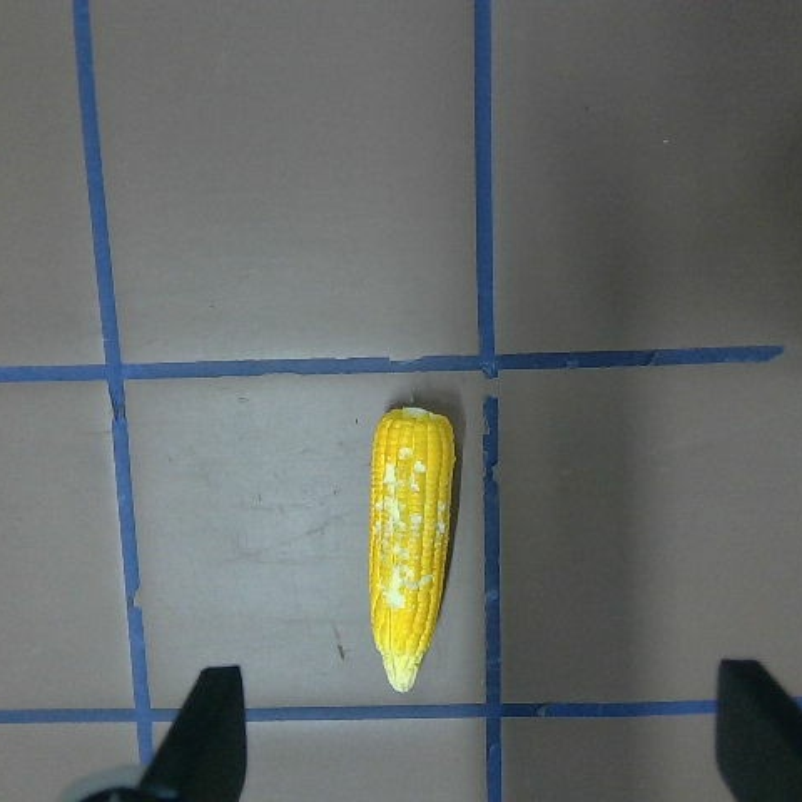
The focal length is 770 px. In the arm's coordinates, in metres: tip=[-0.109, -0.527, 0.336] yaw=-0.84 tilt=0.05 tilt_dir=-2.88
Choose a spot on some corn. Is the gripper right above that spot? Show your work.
Corn: at (415, 438)
Going straight down, the gripper lands at: (446, 424)
Offset right in the picture ≈ -0.019 m
Offset up in the picture ≈ -0.006 m
Picture right, in the arm's axes = (cos(yaw), sin(yaw)) = (cos(-0.84), sin(-0.84)) = (0.667, -0.745)
Picture up, in the arm's axes = (-sin(yaw), cos(yaw)) = (0.745, 0.667)
Move = offset right × picture right + offset up × picture up = -0.019 × (0.667, -0.745) + (-0.006) × (0.745, 0.667) = (-0.017, 0.010) m
Target = tip + move = (-0.109, -0.527) + (-0.017, 0.010) = (-0.126, -0.517) m
Distance to move = √((-0.017)² + 0.010²) = 0.01972 m
Lined up (within 0.02 m)? 0.01972 < 0.02, so yes
